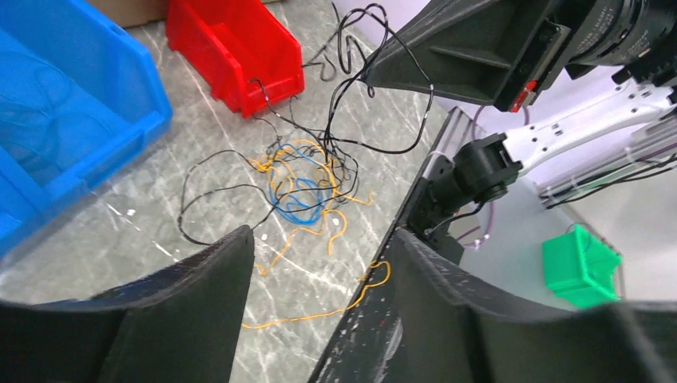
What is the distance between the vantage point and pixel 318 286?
0.420 metres

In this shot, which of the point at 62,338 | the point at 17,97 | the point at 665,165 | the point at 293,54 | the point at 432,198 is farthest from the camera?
the point at 665,165

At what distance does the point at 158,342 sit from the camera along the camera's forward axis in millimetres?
69

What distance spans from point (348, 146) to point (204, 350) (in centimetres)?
47.9

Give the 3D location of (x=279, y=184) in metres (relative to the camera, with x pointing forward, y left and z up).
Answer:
(0.457, 0.076, 0.012)

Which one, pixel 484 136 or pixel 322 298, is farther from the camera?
pixel 484 136

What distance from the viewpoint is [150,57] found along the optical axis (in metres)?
0.318

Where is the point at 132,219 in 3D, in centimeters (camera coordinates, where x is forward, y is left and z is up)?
(35.0, 21.0, -2.6)

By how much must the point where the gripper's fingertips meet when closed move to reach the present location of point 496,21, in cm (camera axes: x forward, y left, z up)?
(3.2, -9.0, 10.9)

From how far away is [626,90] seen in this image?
1.427 ft

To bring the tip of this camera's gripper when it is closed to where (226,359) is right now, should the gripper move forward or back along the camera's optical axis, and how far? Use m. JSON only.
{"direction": "back", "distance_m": 0.037}

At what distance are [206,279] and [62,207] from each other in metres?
0.287

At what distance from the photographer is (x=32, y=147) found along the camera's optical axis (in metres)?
0.331

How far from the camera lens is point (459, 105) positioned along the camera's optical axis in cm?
78.7

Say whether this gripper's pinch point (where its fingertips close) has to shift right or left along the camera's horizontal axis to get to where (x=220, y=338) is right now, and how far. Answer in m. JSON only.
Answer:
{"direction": "left", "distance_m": 0.030}

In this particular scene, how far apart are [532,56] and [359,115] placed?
42.8 centimetres

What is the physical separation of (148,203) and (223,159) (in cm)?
10.4

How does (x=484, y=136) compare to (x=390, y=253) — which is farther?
(x=484, y=136)

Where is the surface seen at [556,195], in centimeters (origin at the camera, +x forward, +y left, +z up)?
(77.2, -49.3, -0.5)

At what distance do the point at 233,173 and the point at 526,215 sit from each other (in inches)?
23.97

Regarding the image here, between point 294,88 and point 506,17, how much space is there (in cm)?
36.3

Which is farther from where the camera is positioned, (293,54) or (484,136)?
(484,136)

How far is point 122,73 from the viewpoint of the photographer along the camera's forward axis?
336 millimetres

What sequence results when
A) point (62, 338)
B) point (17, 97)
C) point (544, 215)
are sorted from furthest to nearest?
point (544, 215) → point (17, 97) → point (62, 338)

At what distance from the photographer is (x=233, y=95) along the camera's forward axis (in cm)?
44.7

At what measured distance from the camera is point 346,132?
1.865 ft

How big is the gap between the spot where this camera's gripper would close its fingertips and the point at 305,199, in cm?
31.9
